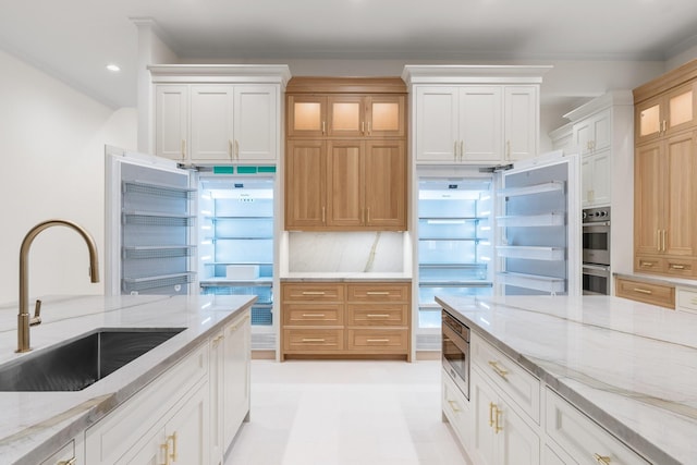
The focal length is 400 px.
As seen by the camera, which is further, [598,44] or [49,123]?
[49,123]

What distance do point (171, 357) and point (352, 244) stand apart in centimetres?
331

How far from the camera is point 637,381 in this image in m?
1.05

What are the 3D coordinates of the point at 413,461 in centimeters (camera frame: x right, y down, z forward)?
(36, 128, 222)

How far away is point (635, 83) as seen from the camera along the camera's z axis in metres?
4.42

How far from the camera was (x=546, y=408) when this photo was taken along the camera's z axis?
4.14 feet

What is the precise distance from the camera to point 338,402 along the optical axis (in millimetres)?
3004

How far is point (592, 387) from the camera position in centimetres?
103

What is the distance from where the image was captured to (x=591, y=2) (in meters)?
3.44

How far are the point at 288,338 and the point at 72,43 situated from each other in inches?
154

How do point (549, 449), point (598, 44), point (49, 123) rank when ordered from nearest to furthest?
1. point (549, 449)
2. point (598, 44)
3. point (49, 123)

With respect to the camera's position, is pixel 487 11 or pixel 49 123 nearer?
pixel 487 11

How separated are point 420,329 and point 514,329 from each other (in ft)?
7.84

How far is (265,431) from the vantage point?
2.56 meters

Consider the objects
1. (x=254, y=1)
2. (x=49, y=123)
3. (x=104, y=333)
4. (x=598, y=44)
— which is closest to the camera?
(x=104, y=333)

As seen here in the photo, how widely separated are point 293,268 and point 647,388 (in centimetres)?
381

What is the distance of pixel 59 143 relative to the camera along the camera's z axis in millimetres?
5266

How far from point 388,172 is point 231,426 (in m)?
2.77

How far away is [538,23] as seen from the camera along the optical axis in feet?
12.4

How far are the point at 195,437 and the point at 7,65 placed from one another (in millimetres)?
5025

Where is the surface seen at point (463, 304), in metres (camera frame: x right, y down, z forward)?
(0.66, 0.41, 2.27)

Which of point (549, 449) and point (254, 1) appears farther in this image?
point (254, 1)

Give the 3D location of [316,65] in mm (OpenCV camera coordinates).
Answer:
(-360, -1865, 4422)
